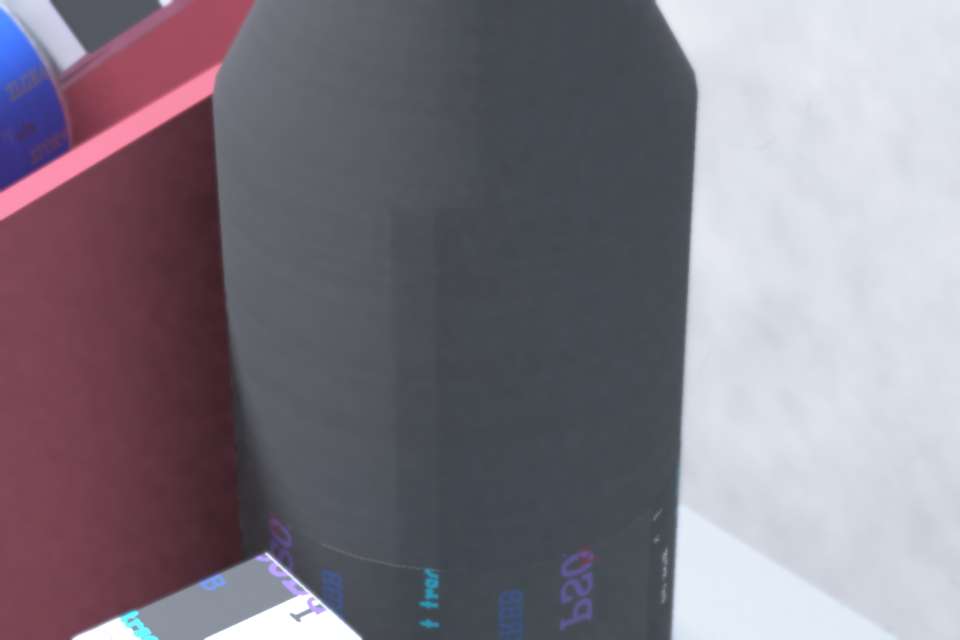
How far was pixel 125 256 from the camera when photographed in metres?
0.495

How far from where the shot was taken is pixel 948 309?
3.325 ft

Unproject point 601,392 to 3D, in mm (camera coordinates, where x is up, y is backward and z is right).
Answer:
(-13, -472, 22)

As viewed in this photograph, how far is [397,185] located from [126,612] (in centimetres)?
13.6

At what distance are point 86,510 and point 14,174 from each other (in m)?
0.082

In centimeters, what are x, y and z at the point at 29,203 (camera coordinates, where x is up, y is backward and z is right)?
(2.1, -46.7, -8.0)

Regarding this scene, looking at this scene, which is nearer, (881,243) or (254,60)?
(254,60)

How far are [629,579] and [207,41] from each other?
0.862 feet

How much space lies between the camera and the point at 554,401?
467 millimetres

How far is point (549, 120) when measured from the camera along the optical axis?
44.3 centimetres

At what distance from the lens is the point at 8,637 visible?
19.81 inches

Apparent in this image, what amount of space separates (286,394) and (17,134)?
0.358ft

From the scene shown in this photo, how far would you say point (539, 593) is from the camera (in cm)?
49.0

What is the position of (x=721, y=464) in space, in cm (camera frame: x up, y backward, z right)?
(-6.3, -115.6, 10.6)

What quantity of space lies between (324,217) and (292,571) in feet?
0.274

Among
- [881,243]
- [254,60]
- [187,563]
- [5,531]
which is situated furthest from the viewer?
[881,243]

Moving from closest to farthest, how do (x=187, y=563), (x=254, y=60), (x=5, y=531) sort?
(x=254, y=60) → (x=5, y=531) → (x=187, y=563)

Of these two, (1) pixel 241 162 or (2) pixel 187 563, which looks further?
(2) pixel 187 563

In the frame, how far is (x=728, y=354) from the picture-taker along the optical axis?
1123 millimetres

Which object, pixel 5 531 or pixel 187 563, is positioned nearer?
pixel 5 531

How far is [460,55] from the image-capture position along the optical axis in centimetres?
43.9

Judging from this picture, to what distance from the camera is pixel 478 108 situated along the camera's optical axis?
0.440 m

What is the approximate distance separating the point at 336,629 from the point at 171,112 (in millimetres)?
123
